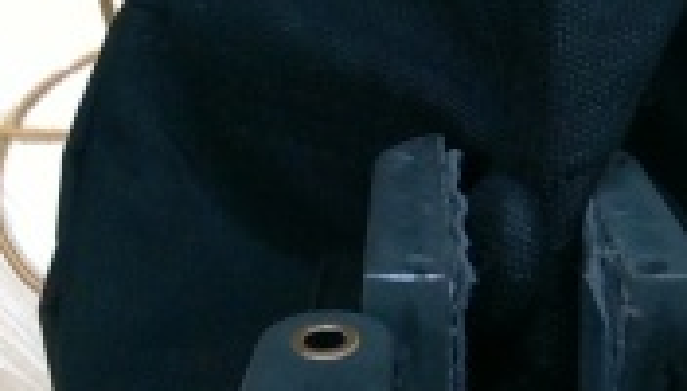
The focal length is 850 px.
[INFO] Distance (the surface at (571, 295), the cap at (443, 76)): 1.1 inches
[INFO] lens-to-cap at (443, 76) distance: 3.7 inches
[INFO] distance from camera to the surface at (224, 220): 5.2 inches
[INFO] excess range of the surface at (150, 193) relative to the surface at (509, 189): 1.9 inches
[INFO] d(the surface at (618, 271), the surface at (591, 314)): 0.4 inches
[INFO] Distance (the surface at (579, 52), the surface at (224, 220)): 2.6 inches
